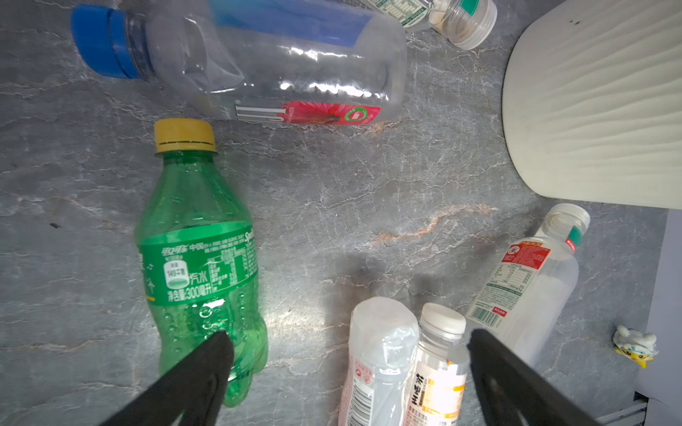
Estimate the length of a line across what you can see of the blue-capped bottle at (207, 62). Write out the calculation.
True size ≈ 17.8 cm
Opposite edges: (86, 62), (406, 62)
Size in pixels = 406 - 86 = 320 px
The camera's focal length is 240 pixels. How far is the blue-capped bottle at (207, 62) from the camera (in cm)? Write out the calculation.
Distance from the camera = focal length · true size / size in pixels = 240 · 17.8 / 320 = 13.3 cm
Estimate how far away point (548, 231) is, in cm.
29.3
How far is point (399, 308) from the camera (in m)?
0.200
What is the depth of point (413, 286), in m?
0.257
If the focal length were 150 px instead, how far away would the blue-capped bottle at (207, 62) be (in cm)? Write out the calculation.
Distance from the camera = focal length · true size / size in pixels = 150 · 17.8 / 320 = 8.3 cm
